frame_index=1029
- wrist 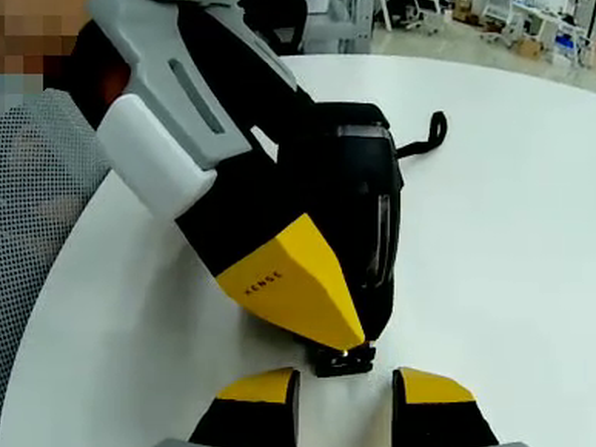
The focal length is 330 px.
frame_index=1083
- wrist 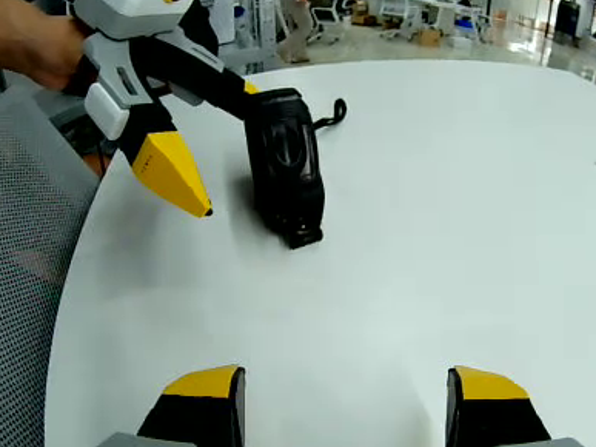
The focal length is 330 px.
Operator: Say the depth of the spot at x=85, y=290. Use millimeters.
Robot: 200
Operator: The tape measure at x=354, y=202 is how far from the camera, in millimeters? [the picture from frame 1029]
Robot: 102
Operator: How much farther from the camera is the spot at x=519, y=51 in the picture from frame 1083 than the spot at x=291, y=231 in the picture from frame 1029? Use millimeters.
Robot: 3229
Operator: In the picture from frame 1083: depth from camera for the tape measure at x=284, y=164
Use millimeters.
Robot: 205
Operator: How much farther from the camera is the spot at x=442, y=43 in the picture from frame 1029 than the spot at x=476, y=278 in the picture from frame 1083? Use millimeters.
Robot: 2683
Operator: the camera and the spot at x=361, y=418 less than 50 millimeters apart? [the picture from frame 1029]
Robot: No
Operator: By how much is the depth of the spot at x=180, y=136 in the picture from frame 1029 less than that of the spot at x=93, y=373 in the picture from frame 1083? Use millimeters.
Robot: 77
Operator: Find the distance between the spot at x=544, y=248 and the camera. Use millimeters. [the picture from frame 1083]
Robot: 192
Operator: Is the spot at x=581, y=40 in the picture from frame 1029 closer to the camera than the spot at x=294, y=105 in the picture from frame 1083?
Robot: No
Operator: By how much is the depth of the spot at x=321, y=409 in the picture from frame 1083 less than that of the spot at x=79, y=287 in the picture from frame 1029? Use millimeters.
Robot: 36
